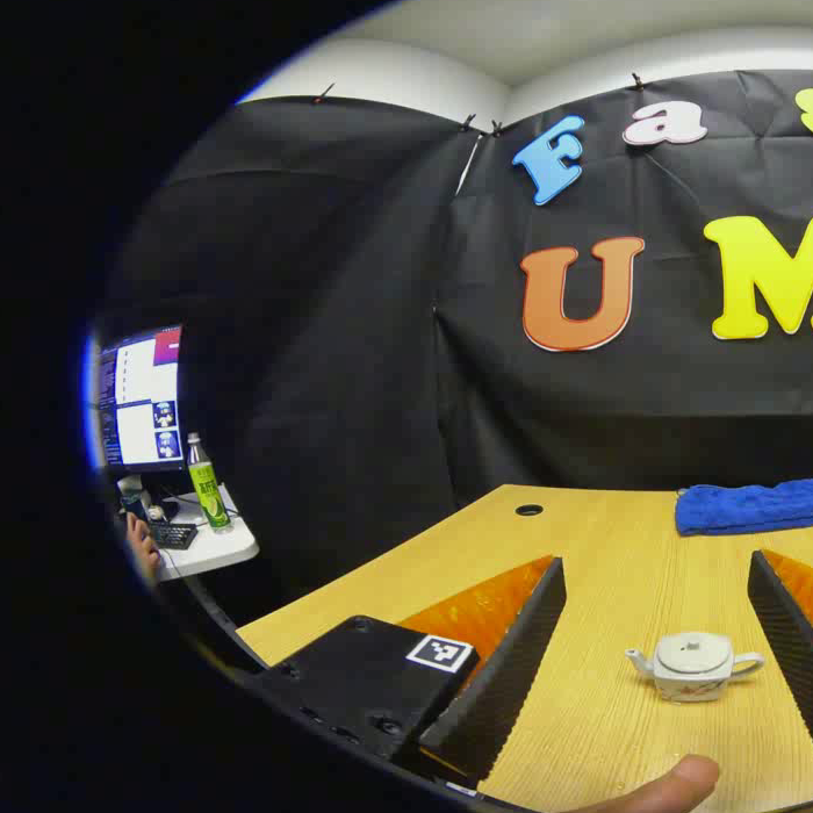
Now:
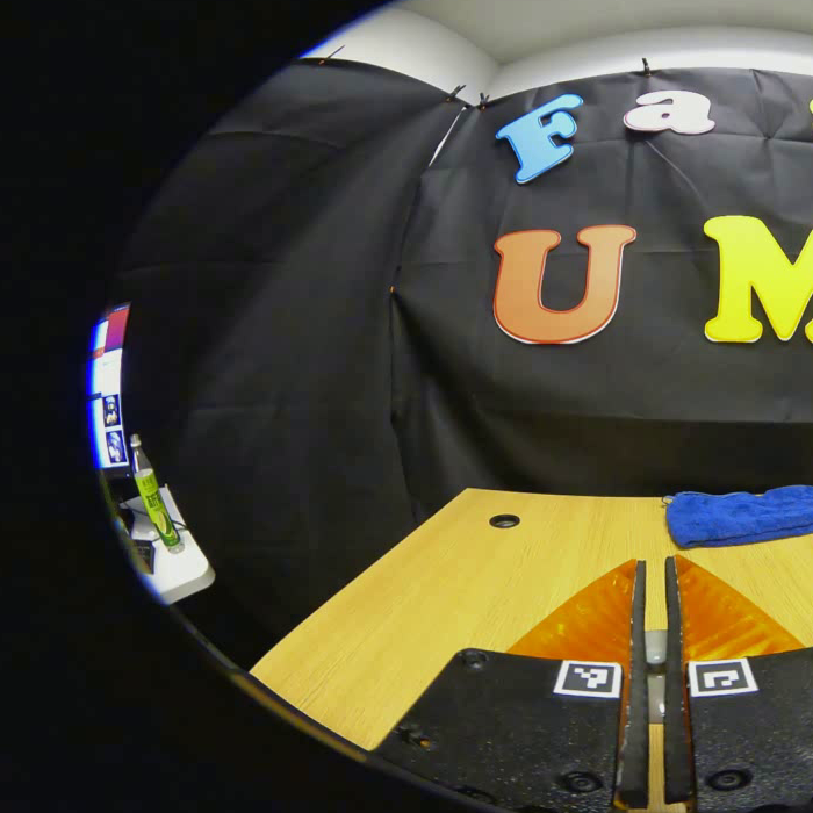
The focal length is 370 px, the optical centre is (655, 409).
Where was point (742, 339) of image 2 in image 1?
[749, 335]
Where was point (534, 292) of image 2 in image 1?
[557, 304]
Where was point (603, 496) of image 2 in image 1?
[627, 490]
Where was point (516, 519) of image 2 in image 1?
[539, 509]
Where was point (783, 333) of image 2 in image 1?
[789, 327]
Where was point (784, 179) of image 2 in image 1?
[778, 175]
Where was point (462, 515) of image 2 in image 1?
[492, 506]
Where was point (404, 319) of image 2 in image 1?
[446, 335]
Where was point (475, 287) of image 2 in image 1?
[505, 303]
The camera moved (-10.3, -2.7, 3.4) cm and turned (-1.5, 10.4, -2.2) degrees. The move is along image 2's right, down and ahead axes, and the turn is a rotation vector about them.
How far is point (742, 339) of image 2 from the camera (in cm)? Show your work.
Same point in image 1: (749, 335)
Lens distortion: too large to triangulate
Depth by eye ≈ 67.0 cm
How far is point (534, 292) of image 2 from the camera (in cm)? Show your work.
Same point in image 1: (557, 304)
Lens distortion: too large to triangulate
Depth by eye ≈ 68.9 cm
